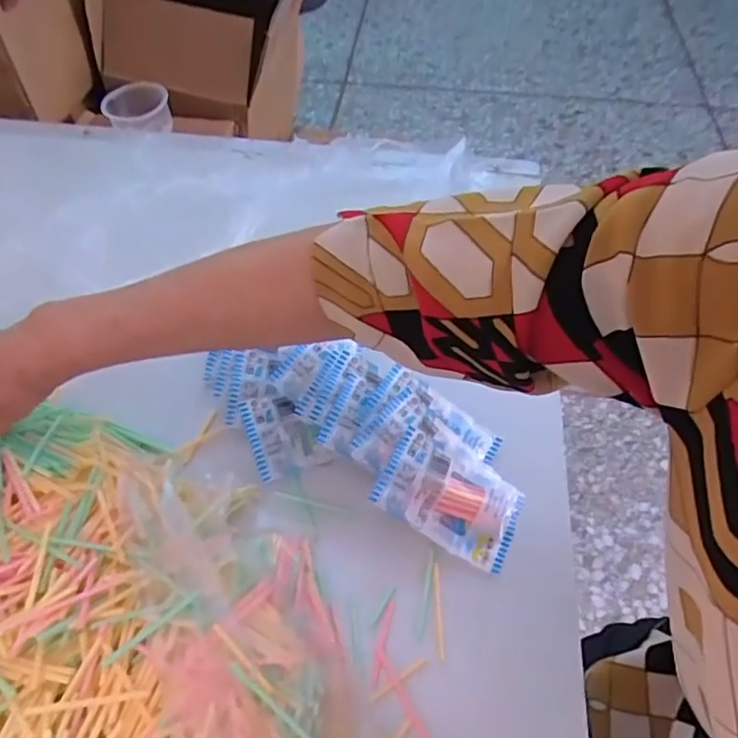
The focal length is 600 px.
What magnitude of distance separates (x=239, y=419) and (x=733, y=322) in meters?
0.344

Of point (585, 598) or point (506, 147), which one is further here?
point (506, 147)

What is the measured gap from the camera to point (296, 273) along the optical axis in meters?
0.328

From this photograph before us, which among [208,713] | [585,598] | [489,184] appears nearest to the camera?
[208,713]

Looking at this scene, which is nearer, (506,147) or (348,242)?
(348,242)

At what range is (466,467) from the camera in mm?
440

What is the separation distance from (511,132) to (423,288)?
2.563 m

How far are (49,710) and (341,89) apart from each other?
8.390ft

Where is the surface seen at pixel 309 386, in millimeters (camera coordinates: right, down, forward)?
(-46, 13, 464)

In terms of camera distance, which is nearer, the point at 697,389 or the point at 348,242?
the point at 697,389

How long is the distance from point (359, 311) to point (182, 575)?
0.625 ft

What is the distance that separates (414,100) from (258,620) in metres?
2.635

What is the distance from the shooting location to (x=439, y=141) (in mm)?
2442

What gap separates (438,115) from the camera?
2588mm

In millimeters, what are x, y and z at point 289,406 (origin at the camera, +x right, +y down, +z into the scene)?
(-62, 29, 466)

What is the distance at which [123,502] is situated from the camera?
1.298 ft

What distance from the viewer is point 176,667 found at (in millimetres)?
331

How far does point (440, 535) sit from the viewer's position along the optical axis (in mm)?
416

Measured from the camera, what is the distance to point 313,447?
17.98 inches

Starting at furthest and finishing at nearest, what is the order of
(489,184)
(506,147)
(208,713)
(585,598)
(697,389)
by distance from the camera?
(506,147) > (585,598) > (489,184) > (208,713) > (697,389)

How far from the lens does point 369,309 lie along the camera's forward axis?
0.327 meters

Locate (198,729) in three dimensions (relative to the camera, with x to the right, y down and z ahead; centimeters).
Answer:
(-9.0, 19.1, 31.7)

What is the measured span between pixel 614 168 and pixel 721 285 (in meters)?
2.292
